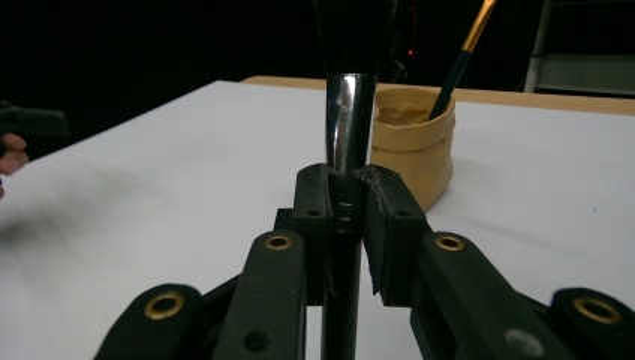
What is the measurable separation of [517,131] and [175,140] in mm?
428

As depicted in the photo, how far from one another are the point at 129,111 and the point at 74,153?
2.760 ft

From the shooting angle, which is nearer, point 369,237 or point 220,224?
point 369,237

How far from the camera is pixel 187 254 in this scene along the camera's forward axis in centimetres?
26.1

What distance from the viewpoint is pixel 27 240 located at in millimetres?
315

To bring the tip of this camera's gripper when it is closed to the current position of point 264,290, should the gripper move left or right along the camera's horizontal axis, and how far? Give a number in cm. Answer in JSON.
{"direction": "left", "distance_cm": 1.7}

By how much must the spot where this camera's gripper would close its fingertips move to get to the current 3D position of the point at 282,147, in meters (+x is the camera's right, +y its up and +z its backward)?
(-0.050, 0.044, -0.276)

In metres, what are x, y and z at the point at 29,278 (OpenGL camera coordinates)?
(-0.239, -0.082, -0.269)

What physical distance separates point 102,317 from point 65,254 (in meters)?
0.104

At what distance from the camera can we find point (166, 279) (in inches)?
9.51

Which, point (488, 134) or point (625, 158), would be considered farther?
point (488, 134)

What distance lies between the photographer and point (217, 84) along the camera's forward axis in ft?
2.234

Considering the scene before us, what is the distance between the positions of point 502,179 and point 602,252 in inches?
3.49

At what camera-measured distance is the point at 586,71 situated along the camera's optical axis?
1.315 metres

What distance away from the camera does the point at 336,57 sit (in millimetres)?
82

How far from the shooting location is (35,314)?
0.236 metres

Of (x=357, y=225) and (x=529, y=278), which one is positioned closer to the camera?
(x=357, y=225)

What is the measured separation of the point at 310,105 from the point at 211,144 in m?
0.156

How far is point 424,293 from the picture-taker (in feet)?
0.227

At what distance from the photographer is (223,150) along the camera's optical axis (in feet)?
1.349

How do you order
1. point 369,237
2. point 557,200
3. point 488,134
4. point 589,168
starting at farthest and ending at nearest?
point 488,134
point 589,168
point 557,200
point 369,237

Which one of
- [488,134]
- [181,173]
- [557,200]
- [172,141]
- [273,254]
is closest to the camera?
[273,254]

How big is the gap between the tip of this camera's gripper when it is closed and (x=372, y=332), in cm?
10.5

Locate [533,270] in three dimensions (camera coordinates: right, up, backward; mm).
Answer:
(129, -54, -193)

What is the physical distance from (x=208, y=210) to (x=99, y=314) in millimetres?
115

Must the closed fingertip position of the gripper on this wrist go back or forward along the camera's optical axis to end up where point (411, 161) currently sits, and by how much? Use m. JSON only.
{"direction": "forward", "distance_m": 0.111}

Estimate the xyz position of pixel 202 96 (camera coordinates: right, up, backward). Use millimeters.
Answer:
(-218, 159, -622)
